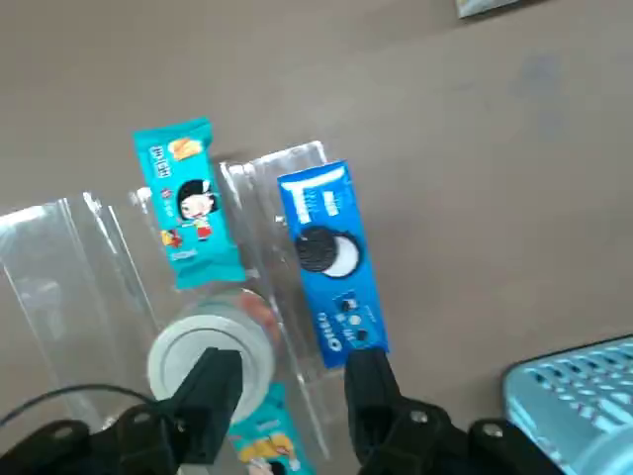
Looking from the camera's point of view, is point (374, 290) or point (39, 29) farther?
point (39, 29)

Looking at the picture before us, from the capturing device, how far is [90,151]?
0.385 m

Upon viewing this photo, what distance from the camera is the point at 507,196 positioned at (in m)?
0.412

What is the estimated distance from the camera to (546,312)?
1.418 ft

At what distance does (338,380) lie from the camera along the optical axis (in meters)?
0.432

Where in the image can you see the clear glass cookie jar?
(184, 348)

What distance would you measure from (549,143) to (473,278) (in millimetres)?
165

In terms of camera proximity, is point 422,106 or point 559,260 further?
point 559,260

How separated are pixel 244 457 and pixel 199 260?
0.535 feet

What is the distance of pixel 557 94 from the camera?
0.399 metres

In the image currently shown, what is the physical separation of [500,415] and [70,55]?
1.983 ft

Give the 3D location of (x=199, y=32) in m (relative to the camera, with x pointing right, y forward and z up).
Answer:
(-0.119, 0.375, 0.207)

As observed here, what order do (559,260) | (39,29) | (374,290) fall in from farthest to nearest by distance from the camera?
1. (559,260)
2. (39,29)
3. (374,290)

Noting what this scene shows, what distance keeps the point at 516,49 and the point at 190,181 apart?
0.354m

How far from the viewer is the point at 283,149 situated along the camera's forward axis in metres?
0.394

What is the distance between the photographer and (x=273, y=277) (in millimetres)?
412

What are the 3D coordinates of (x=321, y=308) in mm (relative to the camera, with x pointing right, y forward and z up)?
(2, 333, -58)

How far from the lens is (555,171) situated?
0.410 m
